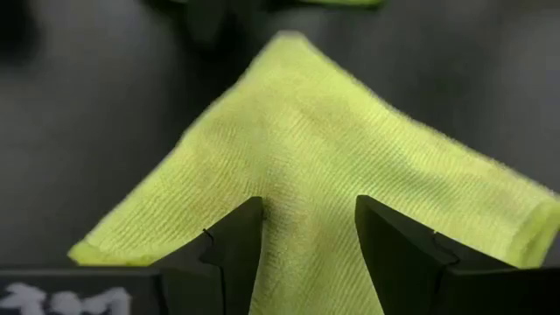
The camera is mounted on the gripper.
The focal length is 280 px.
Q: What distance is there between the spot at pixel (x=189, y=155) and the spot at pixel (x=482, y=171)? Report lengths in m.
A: Roughly 0.138 m in a straight line.
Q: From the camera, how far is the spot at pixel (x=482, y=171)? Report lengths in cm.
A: Maybe 13.3 cm.
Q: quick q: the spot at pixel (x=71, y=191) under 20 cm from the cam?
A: Yes
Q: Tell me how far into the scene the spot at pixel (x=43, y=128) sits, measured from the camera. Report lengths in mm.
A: Looks like 140 mm.
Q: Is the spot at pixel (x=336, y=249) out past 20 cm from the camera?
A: No
